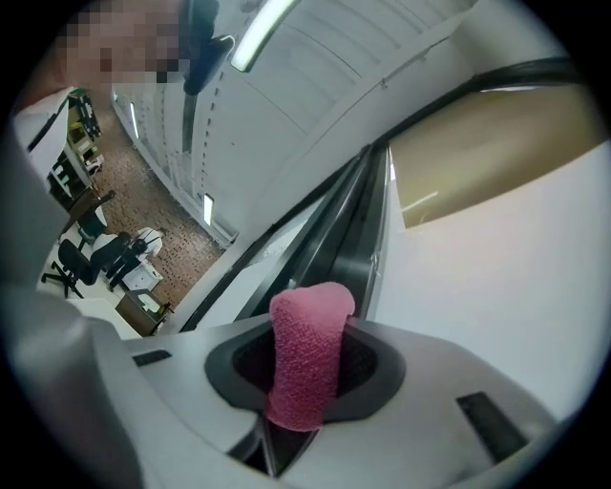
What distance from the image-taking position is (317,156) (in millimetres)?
1250

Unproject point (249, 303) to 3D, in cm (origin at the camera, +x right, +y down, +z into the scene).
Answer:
(-9.1, 10.4, 21.9)

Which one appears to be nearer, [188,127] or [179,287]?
[188,127]

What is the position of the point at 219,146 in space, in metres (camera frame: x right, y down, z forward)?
(-1.357, -1.466, 1.864)

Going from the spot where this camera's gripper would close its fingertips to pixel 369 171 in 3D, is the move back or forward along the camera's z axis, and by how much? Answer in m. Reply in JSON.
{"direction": "forward", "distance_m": 0.402}

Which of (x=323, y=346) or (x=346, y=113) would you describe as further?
(x=346, y=113)

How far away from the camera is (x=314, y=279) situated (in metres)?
0.207

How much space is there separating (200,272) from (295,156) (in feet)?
12.010

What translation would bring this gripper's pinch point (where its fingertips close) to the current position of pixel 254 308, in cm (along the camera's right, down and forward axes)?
(-6.6, 4.7, 8.6)

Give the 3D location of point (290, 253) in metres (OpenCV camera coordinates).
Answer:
(-0.027, 0.026, 0.268)

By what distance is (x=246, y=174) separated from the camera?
77.46 inches

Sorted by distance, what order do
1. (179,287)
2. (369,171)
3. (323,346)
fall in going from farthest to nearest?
1. (179,287)
2. (369,171)
3. (323,346)

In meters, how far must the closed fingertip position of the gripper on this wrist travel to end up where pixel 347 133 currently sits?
1.304

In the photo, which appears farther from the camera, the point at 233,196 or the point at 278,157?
the point at 233,196

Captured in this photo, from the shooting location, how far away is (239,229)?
125.29 inches

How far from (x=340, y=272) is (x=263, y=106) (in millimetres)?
1809

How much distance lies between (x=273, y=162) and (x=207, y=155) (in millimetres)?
1577

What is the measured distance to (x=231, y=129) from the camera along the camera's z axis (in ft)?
5.083

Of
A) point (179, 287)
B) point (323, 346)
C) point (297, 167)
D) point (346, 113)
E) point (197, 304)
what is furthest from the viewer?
point (179, 287)

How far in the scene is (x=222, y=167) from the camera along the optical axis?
2.147 metres

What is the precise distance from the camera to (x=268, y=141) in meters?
1.454

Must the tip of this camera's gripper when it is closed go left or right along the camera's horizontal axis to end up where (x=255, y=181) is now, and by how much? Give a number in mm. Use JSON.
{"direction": "left", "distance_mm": 716}

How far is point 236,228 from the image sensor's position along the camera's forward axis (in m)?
3.253

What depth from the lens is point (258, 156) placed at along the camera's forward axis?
5.435 feet

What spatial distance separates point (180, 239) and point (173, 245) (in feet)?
0.885

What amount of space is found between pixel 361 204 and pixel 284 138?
144.2 cm

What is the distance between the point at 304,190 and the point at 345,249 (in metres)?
1.419
